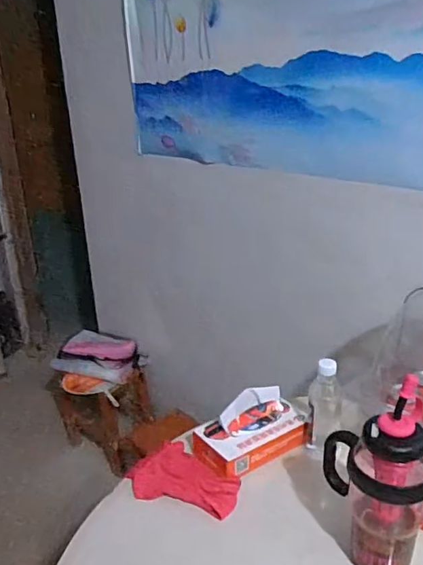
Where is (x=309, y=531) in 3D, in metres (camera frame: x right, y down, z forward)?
(0.150, 0.380, 0.772)

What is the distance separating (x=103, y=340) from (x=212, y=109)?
1.005m

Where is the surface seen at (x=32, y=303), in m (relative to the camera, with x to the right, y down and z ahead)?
(-0.982, 0.118, 2.820)

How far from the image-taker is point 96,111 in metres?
1.864

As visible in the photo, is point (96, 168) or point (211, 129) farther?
point (96, 168)

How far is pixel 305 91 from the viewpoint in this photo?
3.714 ft

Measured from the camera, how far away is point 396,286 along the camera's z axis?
1.188 m

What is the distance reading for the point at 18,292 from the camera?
2769mm

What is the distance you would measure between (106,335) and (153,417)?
36.4cm

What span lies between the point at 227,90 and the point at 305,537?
101.9cm

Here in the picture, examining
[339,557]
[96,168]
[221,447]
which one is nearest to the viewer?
[339,557]

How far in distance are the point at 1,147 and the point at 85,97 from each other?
34.78 inches

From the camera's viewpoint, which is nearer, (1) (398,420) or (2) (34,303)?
(1) (398,420)

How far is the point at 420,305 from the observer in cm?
98.7

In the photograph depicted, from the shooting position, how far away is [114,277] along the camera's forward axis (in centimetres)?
201.9

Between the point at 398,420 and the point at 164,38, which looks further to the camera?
the point at 164,38

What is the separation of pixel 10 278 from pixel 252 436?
2140 millimetres

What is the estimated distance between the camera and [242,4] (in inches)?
47.01

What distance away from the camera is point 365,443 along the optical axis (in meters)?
0.653

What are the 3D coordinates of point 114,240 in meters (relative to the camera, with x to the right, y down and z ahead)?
(-0.371, -0.161, 1.971)

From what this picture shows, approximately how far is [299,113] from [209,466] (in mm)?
769

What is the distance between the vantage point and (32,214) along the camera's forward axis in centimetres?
274.5

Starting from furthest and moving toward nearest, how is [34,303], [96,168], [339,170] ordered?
1. [34,303]
2. [96,168]
3. [339,170]
